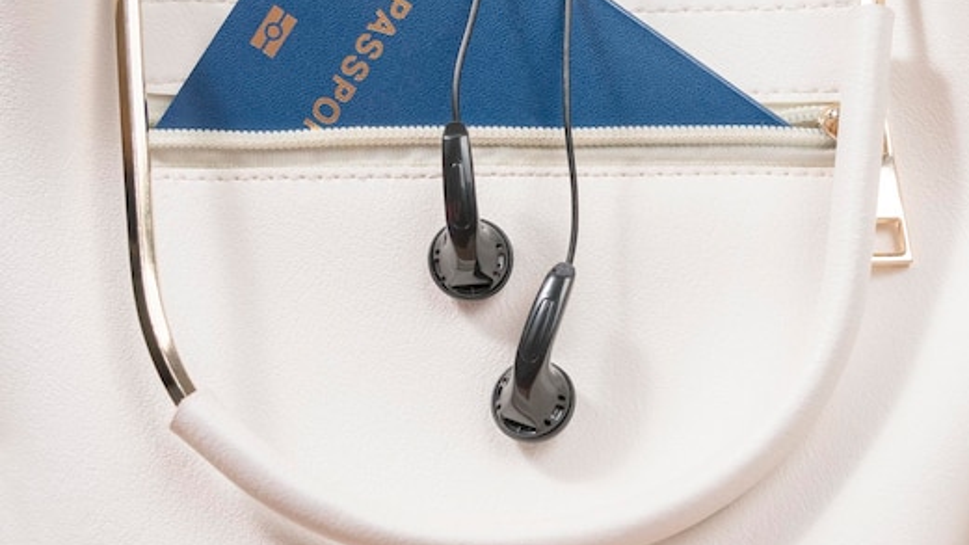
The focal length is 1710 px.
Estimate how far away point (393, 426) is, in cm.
34.0
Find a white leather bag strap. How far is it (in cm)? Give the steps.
Position in the image: (657, 514)
Edge pixels: (328, 536), (869, 246)
Size in pixels = √((869 - 328)² + (536 - 246)²) = 614 px
Real size ≈ 11.5 cm
Depth = focal length × real size / size in pixels = 1710 × 11.5 / 614 = 32.0 cm
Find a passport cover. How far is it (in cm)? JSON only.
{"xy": [410, 25], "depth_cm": 35.5}
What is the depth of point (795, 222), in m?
0.35
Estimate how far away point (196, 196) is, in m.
0.35
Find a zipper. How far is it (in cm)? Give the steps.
Position in the image: (514, 138)
Edge pixels: (151, 144), (826, 132)
Size in pixels = √((826 - 151)² + (144 - 132)²) = 675 px
Real size ≈ 13.9 cm
Depth = focal length × real size / size in pixels = 1710 × 13.9 / 675 = 35.2 cm
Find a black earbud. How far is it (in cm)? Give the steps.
Position in the image: (464, 231)
Edge pixels: (451, 123), (477, 298)
Size in pixels = √((477 - 451)² + (298 - 123)²) = 177 px
Real size ≈ 3.5 cm
Depth = focal length × real size / size in pixels = 1710 × 3.5 / 177 = 33.8 cm
